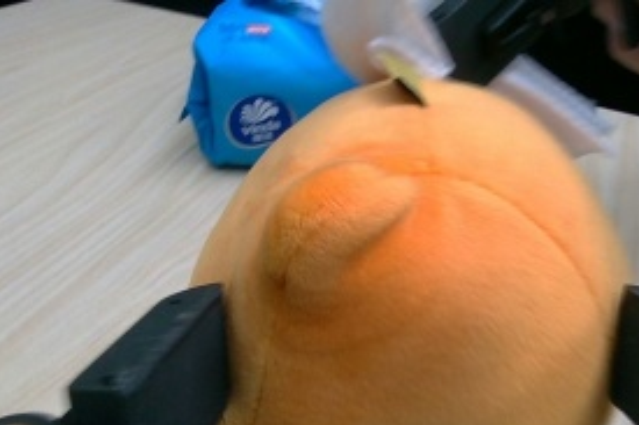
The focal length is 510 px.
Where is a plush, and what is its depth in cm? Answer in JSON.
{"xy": [407, 323], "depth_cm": 7.8}
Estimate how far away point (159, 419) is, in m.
0.066
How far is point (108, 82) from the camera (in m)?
0.360
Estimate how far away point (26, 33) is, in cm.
41.4
